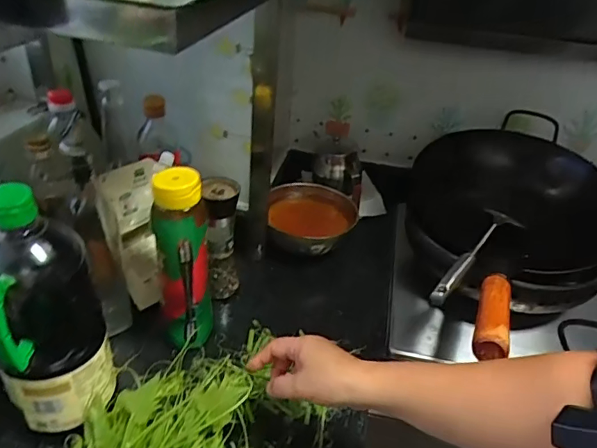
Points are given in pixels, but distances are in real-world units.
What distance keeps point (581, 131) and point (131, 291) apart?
0.835 m

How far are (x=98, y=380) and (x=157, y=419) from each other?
0.083 m

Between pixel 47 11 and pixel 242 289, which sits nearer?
pixel 47 11

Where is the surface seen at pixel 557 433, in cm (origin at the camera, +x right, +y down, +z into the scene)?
(17.8, 14.4, 33.0)

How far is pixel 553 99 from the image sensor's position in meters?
0.812

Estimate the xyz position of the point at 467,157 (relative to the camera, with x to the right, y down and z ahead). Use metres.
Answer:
(0.291, -0.114, 0.828)

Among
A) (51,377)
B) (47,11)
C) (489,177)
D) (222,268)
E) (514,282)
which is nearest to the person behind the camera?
(47,11)

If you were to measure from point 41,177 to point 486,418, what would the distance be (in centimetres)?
60.6

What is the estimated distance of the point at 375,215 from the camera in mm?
947

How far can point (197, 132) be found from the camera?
79.9 centimetres

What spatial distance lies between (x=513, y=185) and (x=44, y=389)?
2.524 ft

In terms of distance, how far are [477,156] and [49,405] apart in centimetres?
71.3

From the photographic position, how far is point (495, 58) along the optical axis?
74.8 cm

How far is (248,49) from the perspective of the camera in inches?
27.20

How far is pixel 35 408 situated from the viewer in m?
0.487

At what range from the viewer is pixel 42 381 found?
46.9cm

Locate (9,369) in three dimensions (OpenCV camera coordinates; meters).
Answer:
(-0.278, 0.140, 0.462)

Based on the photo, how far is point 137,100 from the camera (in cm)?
79.4

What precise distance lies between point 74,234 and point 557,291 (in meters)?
0.597

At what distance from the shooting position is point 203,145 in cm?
81.4

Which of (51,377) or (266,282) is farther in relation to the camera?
(266,282)

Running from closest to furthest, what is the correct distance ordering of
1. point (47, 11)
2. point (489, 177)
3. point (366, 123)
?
point (47, 11)
point (489, 177)
point (366, 123)

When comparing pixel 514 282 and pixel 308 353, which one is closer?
pixel 308 353
